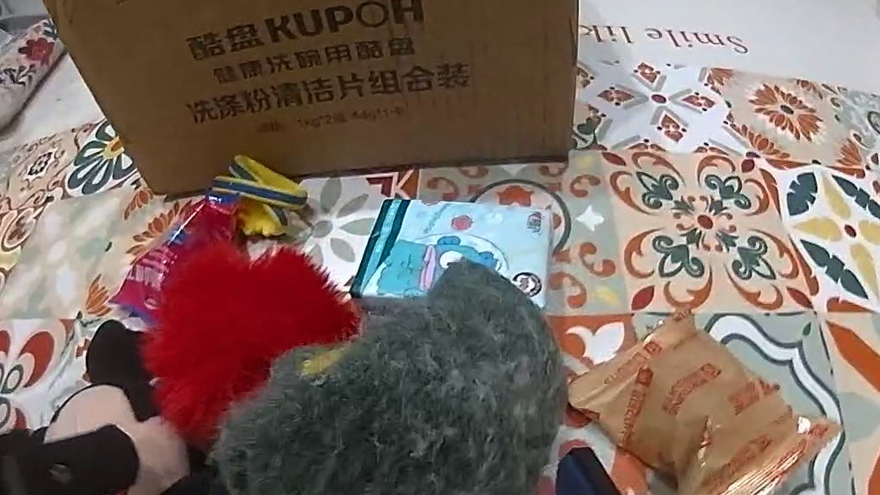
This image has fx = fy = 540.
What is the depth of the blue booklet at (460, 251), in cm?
20.5
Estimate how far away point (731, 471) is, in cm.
13.4
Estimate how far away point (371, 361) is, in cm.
11.2
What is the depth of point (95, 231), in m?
0.288
